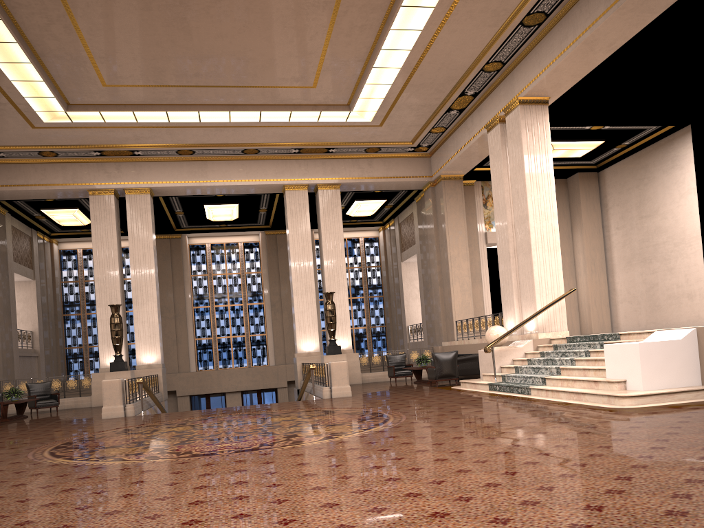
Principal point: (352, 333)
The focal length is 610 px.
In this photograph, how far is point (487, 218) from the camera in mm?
20192

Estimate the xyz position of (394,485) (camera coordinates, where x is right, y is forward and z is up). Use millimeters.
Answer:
(310, 4376, -1100)

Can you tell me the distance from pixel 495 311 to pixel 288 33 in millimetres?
18376

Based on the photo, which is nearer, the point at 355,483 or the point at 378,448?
the point at 355,483

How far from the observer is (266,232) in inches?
1002

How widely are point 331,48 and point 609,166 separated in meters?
11.1

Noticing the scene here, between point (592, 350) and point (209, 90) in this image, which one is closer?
point (592, 350)

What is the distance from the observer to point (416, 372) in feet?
56.3

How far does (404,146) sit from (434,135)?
1168 millimetres

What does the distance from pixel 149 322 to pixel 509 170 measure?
11.0 metres

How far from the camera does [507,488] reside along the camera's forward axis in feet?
13.2

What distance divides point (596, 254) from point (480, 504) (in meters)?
18.3

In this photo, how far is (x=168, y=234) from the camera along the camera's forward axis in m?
24.6

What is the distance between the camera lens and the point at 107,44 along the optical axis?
11991 millimetres

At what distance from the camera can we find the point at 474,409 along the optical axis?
29.6 feet

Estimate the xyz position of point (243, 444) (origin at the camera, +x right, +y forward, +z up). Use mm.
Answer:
(-1288, 7206, -1320)

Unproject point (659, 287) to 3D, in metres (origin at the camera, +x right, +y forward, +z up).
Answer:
(9.01, 17.75, 1.36)

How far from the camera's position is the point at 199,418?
11161 mm

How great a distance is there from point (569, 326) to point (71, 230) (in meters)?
18.8

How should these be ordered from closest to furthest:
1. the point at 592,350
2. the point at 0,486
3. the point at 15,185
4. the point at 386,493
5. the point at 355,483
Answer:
the point at 386,493
the point at 355,483
the point at 0,486
the point at 592,350
the point at 15,185

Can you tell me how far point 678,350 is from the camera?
27.7ft

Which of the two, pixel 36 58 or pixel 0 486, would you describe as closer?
pixel 0 486

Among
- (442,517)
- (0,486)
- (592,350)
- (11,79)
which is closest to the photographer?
(442,517)
